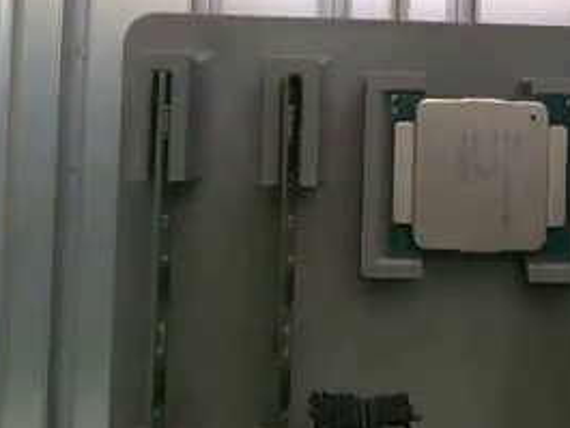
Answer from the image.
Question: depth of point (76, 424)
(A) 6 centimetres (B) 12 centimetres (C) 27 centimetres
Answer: C

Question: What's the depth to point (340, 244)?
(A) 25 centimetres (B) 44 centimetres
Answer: A

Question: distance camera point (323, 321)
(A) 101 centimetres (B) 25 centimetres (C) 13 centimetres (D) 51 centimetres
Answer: B

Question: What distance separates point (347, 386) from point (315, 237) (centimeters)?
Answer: 4 centimetres

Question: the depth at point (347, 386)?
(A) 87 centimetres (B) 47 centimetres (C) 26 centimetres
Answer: C

